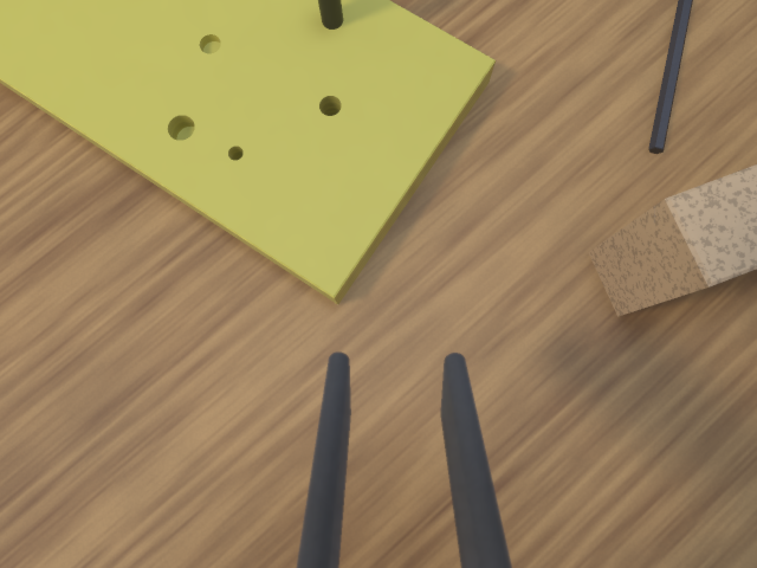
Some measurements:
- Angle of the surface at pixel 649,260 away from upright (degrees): 0
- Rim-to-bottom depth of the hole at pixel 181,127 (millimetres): 8
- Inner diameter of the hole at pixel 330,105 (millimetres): 7
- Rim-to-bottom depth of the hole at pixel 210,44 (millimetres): 4
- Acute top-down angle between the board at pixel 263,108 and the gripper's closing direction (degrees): 33
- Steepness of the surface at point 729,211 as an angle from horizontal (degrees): 0
